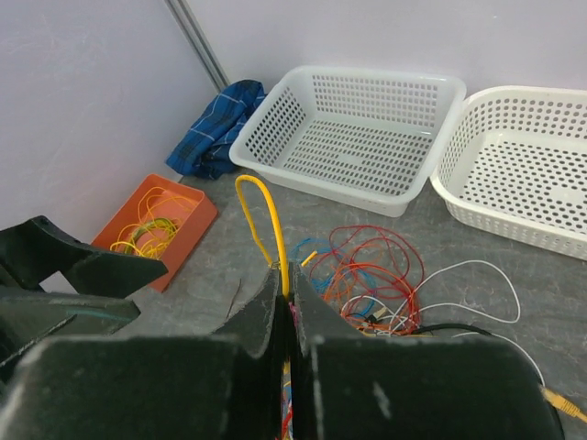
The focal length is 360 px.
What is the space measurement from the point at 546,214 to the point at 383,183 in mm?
242

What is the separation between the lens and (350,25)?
0.607 m

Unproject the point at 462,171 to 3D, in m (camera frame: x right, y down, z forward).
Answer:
(0.280, -0.080, 0.584)

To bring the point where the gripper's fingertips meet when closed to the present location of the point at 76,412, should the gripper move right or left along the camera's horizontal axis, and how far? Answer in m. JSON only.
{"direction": "left", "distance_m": 0.016}

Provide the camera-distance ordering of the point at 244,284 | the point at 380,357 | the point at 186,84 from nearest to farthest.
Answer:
the point at 380,357, the point at 244,284, the point at 186,84

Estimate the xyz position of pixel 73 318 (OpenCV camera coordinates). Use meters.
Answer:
(-0.136, 0.061, 0.221)

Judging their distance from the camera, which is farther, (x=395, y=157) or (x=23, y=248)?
(x=395, y=157)

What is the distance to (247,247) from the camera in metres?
0.653

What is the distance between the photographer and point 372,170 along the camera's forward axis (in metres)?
0.651

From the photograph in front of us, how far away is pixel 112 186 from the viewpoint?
0.768 meters

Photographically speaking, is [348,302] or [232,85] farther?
[232,85]

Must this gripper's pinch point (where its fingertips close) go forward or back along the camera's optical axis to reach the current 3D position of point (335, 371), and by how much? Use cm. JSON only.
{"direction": "back", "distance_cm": 11.6}

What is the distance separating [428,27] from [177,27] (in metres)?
0.537

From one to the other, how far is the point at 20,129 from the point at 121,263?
471 mm

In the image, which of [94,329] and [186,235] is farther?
[186,235]

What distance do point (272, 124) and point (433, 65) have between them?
0.305 m

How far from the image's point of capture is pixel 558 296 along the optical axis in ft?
1.491

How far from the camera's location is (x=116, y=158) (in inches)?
29.81

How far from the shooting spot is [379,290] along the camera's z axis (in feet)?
1.745

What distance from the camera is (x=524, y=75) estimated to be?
53.0 centimetres

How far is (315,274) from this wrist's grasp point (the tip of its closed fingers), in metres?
0.438

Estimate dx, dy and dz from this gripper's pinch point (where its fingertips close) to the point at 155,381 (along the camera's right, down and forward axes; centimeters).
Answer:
(-1.0, -0.7, -11.8)

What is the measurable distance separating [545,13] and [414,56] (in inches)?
7.30

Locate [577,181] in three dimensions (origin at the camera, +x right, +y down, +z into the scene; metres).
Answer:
(0.418, -0.057, 0.519)

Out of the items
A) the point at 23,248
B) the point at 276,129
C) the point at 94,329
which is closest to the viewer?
the point at 94,329

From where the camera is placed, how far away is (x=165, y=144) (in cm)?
84.4

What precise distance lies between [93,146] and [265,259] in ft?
1.382
